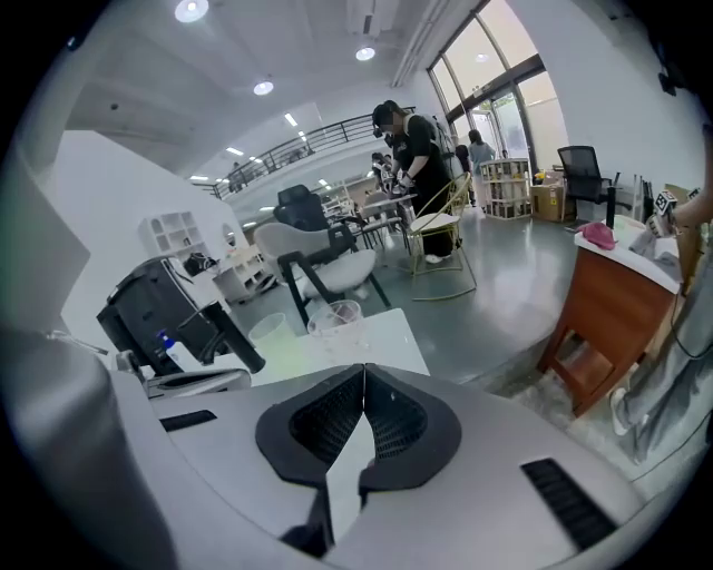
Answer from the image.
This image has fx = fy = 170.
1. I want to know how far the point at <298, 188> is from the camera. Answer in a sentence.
The point at <298, 188> appears at a camera distance of 1.543 meters.
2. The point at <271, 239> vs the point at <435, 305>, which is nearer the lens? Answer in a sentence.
From the camera's viewpoint, the closer of the point at <271, 239> and the point at <435, 305> is the point at <271, 239>.
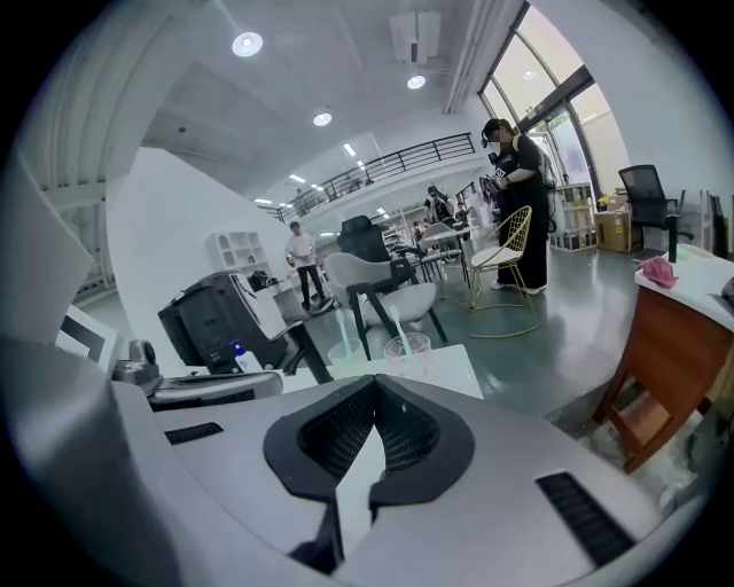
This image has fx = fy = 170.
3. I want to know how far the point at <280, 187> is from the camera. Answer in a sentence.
The point at <280, 187> appears at a camera distance of 5.065 meters.
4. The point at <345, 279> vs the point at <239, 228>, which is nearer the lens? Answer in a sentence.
From the camera's viewpoint, the closer of the point at <345, 279> and the point at <239, 228> is the point at <345, 279>.
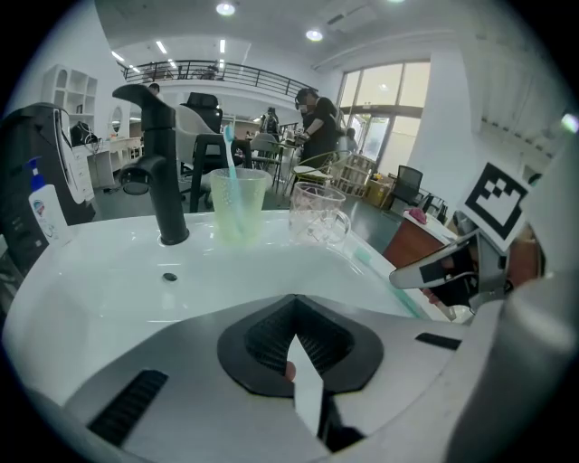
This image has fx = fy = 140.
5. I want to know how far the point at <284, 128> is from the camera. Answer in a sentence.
The point at <284, 128> appears at a camera distance of 5.003 meters.
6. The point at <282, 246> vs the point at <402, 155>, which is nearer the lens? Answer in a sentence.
From the camera's viewpoint, the closer of the point at <282, 246> and the point at <402, 155> is the point at <282, 246>.
